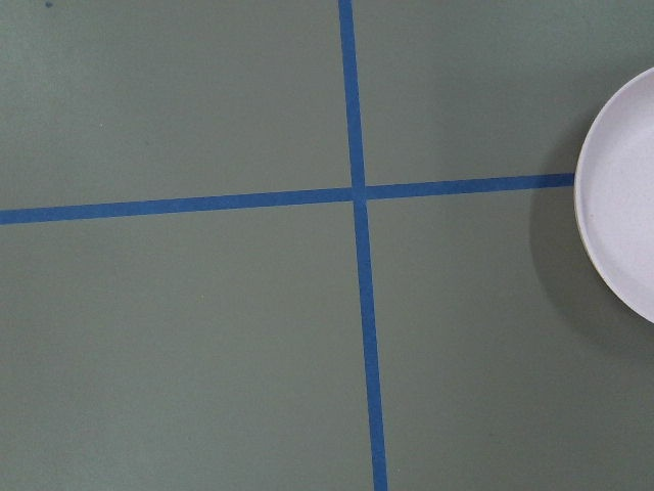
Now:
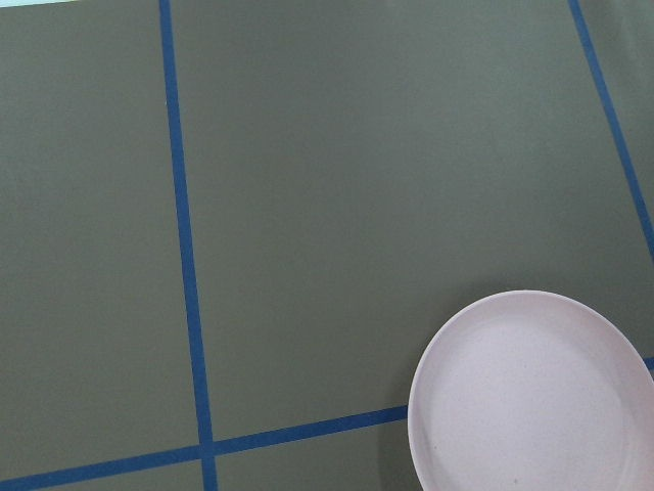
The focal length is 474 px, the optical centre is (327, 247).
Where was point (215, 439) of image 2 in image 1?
[367, 184]
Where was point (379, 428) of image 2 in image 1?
[533, 192]
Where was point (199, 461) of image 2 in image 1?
[351, 202]
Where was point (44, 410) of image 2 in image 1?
[200, 137]
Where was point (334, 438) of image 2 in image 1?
[487, 197]
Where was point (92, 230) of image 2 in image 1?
out of view
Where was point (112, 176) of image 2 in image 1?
out of view
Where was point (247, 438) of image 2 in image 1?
[400, 186]
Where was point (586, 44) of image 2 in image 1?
out of view
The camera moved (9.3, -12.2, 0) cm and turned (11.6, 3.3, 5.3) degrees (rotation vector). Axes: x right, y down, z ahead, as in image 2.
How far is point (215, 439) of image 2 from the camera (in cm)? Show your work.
Same point in image 1: (367, 184)
Lens distortion: small
Corrected for the turn = (367, 184) rotated by (-11.6, -3.3, -5.3) degrees = (338, 278)
Shift in y = 278 − 439 = -161 px
Pixels from centre = 278 − 247 = 31 px
Depth = (focal length × move down − pixels from centre × move ahead) / shift = (474 × (-12.2) − 31 × 0) / (-161) = (-5782.8 − 0) / (-161) = -5782.8 / (-161) = 35.9 cm
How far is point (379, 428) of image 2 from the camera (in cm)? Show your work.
Same point in image 1: (533, 192)
Lens distortion: small
Corrected for the turn = (533, 192) rotated by (-11.6, -3.3, -5.3) degrees = (499, 271)
Shift in y = 271 − 428 = -157 px
Pixels from centre = 271 − 247 = 24 px
Depth = (focal length × move down − pixels from centre × move ahead) / shift = (474 × (-12.2) − 24 × 0) / (-157) = (-5782.8 − 0) / (-157) = -5782.8 / (-157) = 36.8 cm
